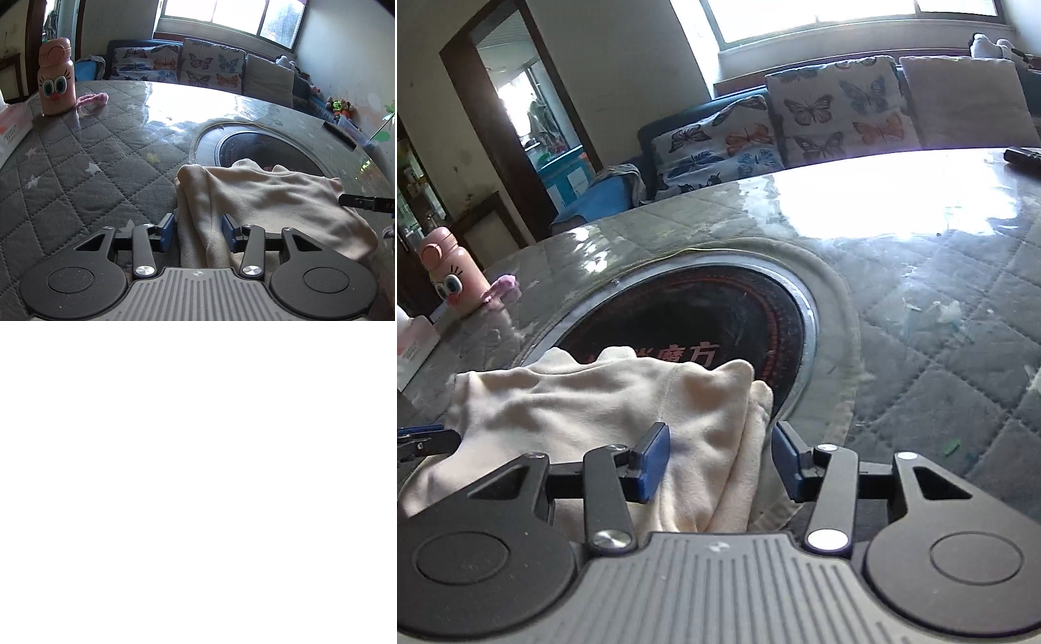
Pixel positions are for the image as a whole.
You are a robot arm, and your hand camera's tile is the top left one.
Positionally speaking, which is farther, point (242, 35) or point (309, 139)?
point (242, 35)

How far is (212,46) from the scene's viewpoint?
1.38 metres

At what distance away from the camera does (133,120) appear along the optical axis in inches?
11.39

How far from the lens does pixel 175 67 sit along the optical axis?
1.44 meters

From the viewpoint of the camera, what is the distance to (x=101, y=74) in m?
1.21

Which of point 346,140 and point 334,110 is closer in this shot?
point 346,140

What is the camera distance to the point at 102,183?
0.603 ft

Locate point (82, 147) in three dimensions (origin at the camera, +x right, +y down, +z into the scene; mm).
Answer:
(-164, -36, 216)

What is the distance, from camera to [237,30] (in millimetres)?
1963

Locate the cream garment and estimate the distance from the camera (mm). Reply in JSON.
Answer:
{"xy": [267, 195], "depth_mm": 188}

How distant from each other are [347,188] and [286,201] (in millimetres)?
230

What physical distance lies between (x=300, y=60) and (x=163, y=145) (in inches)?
116.90

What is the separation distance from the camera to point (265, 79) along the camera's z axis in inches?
63.05

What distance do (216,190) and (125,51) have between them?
5.576ft

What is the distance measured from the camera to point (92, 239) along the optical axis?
0.07 metres

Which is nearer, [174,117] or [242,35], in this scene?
[174,117]

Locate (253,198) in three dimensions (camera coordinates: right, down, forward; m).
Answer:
(0.055, 0.026, 0.180)

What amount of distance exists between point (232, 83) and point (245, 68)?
0.790 feet
